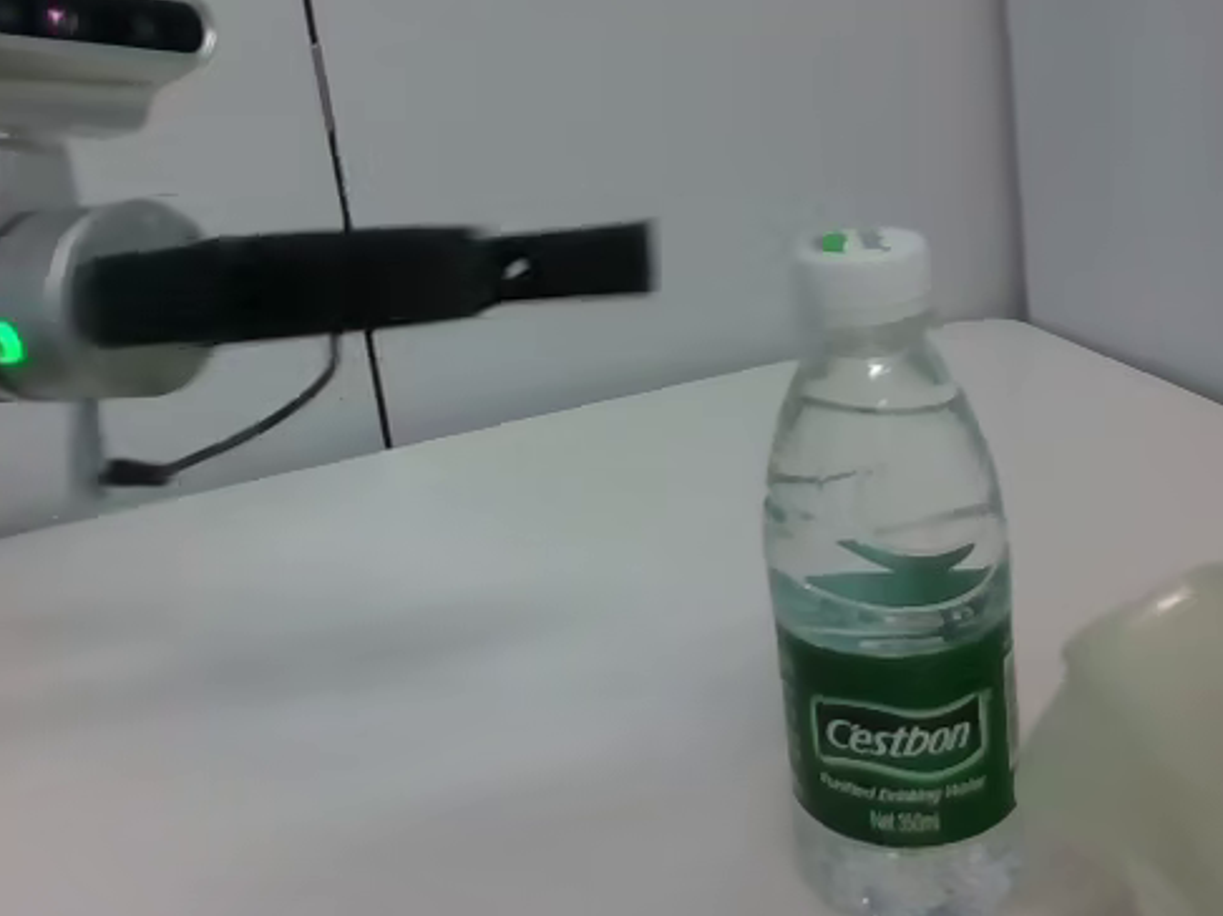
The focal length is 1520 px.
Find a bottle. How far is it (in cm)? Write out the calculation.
Pixel: (884, 512)
Opposite edges: (770, 584), (1006, 569)
Size in pixels = √((1006 − 770)² + (584 − 569)²) = 236 px
True size ≈ 5.7 cm
Depth = focal length × true size ÷ size in pixels = 1520 × 5.7 ÷ 236 = 36.7 cm
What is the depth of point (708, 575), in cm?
60.1
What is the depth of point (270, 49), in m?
0.73
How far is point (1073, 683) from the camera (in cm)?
39.1
